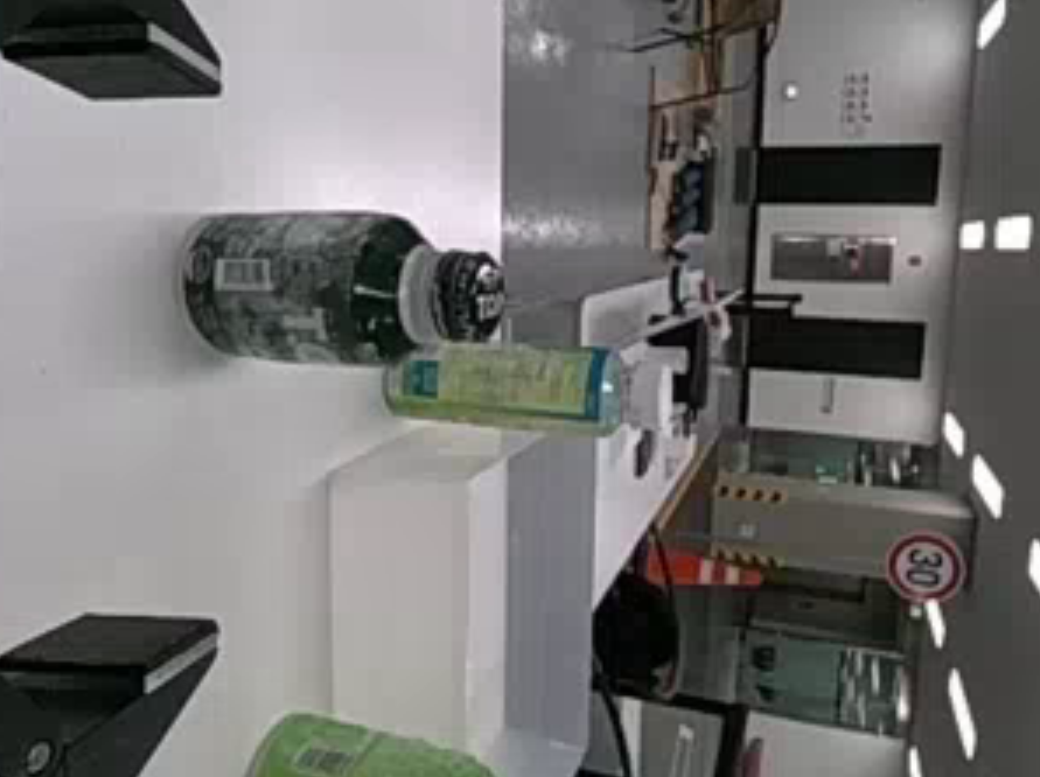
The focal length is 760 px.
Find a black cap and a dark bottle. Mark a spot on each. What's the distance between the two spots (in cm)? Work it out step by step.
Black cap: at (470, 278), depth ≈ 30.5 cm
Dark bottle: at (316, 288), depth ≈ 30.3 cm
Gap across the image ≈ 6.2 cm
Depth gap = 30.5 - 30.3 = 0.2 cm
Total distance = √(gap across the image² + depth gap²) = √(6.2² + 0.2²) = 6.2 cm
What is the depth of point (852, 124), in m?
8.56
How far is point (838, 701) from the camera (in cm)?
944.2
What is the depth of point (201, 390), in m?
0.34
